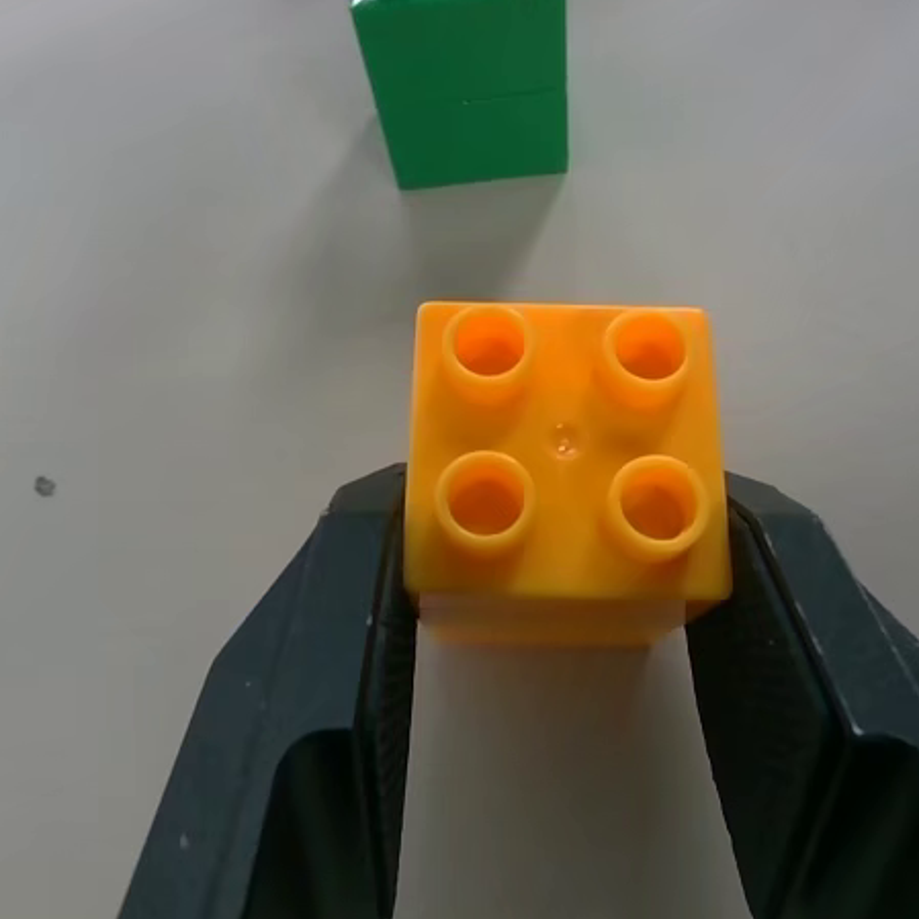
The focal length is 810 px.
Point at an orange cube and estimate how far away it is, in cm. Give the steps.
Position in the image: (565, 502)
Edges: (408, 473), (721, 473)
Size in the image = 721 − 408 = 313 px
Physical size ≈ 3.1 cm
Distance = focal length × physical size / size in the image = 810 × 3.1 / 313 = 8.0 cm
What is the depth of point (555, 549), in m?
0.078
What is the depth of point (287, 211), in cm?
16.0
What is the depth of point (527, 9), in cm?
12.3
